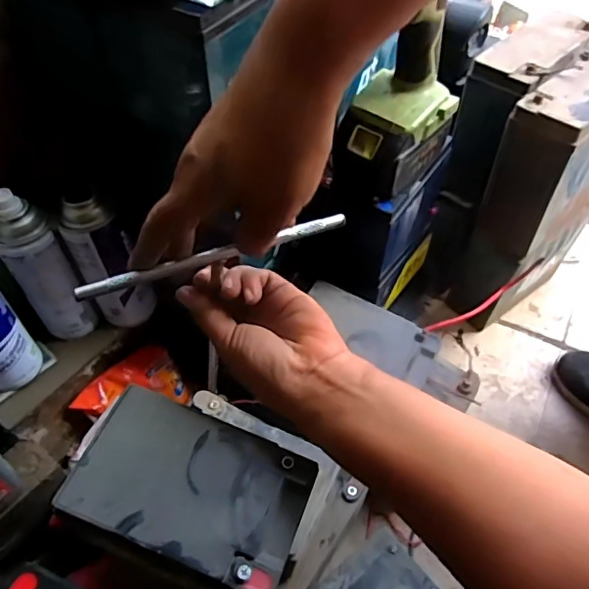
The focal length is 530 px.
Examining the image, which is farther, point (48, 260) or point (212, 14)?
point (48, 260)

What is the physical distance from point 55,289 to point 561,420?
638 millimetres

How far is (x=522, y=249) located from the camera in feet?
2.13

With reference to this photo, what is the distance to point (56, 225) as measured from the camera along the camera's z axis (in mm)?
488

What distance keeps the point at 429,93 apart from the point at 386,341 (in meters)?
0.23

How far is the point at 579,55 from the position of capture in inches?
24.08

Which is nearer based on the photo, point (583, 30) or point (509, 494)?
point (509, 494)

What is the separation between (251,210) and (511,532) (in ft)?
0.67

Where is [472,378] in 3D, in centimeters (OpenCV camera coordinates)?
(21.0, 10.1, 61.7)

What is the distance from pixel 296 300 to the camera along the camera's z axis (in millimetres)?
375

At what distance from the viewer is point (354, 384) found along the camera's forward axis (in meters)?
0.33

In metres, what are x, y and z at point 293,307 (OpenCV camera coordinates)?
(-0.001, 0.010, 0.371)

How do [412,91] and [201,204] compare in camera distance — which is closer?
[201,204]

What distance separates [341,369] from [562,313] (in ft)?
2.03

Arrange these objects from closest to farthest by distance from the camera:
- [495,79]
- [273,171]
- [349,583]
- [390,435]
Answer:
[273,171]
[390,435]
[349,583]
[495,79]

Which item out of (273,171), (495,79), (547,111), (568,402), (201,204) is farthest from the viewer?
(568,402)

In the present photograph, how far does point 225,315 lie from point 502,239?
42.0 centimetres

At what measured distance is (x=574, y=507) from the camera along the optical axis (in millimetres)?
249

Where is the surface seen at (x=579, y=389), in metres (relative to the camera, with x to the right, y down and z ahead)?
(0.381, 0.128, 0.698)

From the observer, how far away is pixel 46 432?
1.951 feet

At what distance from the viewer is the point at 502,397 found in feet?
2.33

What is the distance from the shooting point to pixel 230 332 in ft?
1.19
